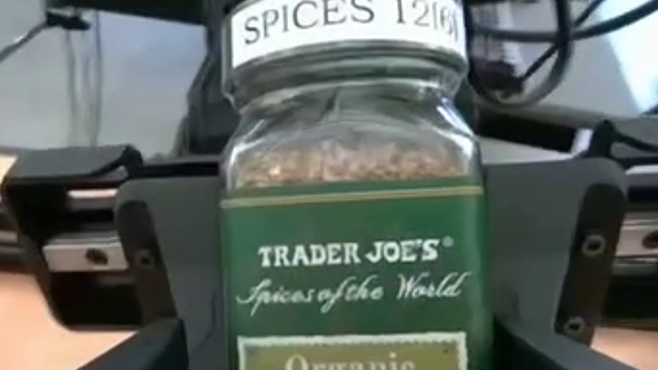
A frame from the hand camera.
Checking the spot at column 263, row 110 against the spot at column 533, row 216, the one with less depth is the spot at column 263, row 110.
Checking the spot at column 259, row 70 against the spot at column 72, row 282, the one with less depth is the spot at column 259, row 70.
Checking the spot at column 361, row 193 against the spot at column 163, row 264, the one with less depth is the spot at column 361, row 193.
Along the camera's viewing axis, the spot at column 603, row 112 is 69.4 centimetres out.
